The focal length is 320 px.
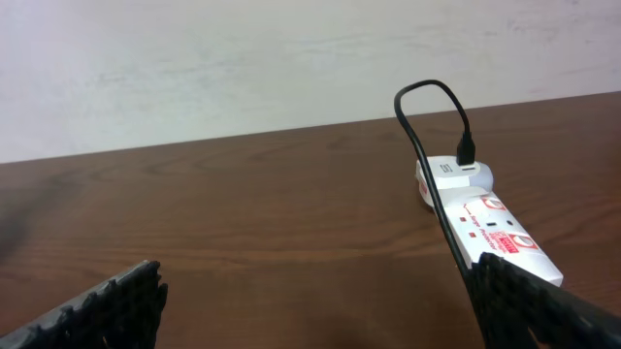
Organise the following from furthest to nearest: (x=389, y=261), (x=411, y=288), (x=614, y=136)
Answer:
(x=614, y=136) > (x=389, y=261) > (x=411, y=288)

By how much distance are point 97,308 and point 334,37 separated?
54.2cm

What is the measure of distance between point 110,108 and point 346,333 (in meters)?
0.610

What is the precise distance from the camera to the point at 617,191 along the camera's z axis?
0.346m

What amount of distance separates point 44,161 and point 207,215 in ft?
1.675

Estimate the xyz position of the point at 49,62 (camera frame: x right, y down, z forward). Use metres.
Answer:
(-0.473, -0.202, 0.571)

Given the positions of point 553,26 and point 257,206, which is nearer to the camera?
point 257,206

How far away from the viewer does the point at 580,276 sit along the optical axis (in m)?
0.265

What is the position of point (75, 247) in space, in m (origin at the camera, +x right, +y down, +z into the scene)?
(-0.298, 0.096, 0.400)

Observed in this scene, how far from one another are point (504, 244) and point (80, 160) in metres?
0.749

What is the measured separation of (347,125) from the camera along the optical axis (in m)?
0.600

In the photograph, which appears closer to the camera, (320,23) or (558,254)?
(558,254)

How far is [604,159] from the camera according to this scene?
395 millimetres

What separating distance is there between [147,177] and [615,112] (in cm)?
76.3

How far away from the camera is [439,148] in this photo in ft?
1.560

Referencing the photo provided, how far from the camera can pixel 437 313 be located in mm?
255

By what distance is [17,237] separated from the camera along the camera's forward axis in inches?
17.35

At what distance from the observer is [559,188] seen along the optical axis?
1.191ft

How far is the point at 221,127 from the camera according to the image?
2.068 ft

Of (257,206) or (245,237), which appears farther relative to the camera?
(257,206)

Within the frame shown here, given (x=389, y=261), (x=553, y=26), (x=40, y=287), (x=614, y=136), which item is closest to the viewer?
(x=389, y=261)

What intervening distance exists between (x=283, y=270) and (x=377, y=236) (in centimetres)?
10.7

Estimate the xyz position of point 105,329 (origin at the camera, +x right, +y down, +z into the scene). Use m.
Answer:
(-0.046, 0.036, 0.071)
